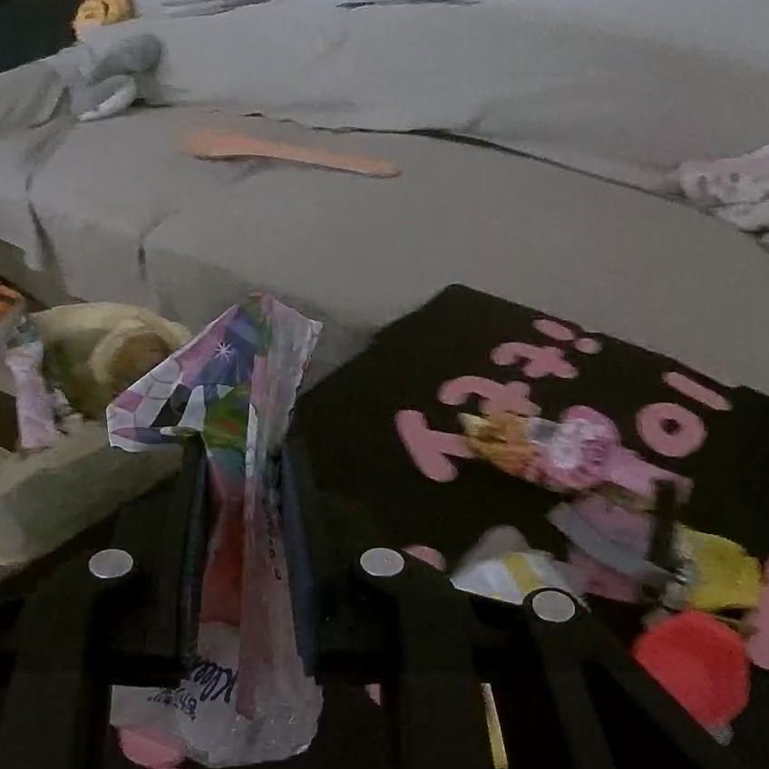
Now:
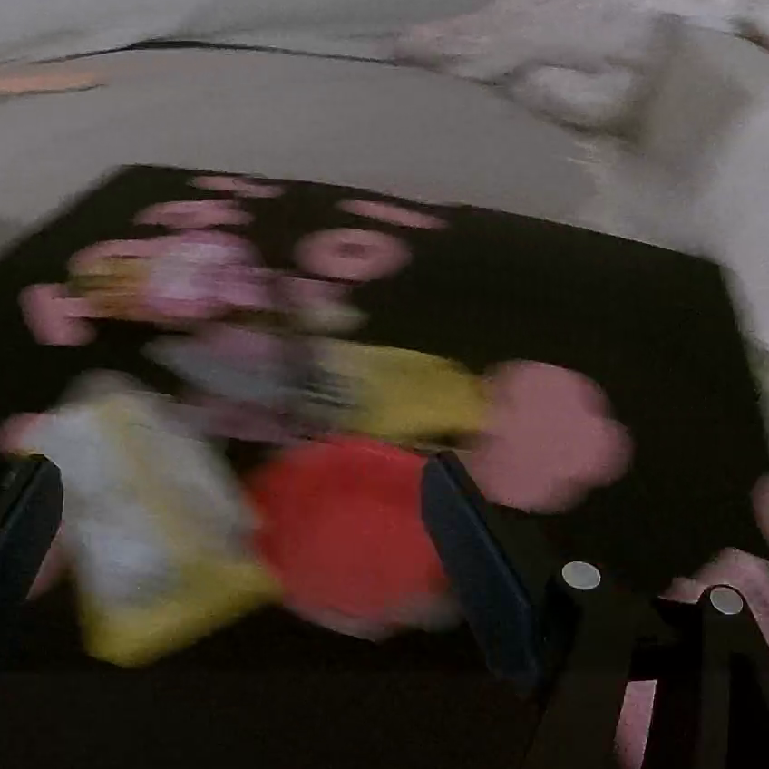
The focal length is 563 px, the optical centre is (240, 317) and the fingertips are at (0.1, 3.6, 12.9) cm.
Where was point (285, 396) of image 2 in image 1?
[648, 571]
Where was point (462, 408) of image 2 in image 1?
[752, 590]
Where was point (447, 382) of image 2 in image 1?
[746, 568]
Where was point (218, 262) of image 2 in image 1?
[597, 440]
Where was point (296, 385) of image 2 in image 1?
[656, 563]
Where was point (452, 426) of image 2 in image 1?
[746, 605]
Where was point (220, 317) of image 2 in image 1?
[594, 489]
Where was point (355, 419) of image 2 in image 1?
[687, 593]
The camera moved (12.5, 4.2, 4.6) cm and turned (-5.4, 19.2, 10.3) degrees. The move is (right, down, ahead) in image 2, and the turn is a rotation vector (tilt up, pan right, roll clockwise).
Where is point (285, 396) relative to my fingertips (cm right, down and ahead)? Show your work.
Match in image 1: (648, 571)
Lens distortion: too large to triangulate
Depth ≈ 23.7 cm
Right of the camera = (x - centre x) * depth / focal length = (285 - 240) * 23.7 / 563 = 1.9 cm
Down from the camera = (y - centre y) * depth / focal length = (396 - 317) * 23.7 / 563 = 3.3 cm
From the fingertips = (right, down, depth) - fingertips = (1.9, 3.3, 23.7) - (0.1, 3.6, 12.9) = (1.8, -0.3, 10.8) cm
Would closing now pinch that exact spot? no
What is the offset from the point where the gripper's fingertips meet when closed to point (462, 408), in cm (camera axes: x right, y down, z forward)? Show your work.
Match in image 1: (752, 590)
Lens distortion: too large to triangulate
Depth ≈ 23.3 cm
Right of the camera ≈ 9.8 cm
Down from the camera ≈ 4.0 cm
From the fingertips = (right, down, depth) - fingertips = (9.8, 4.0, 23.3) - (0.1, 3.6, 12.9) = (9.7, 0.4, 10.4) cm
Would closing now pinch that exact spot? no
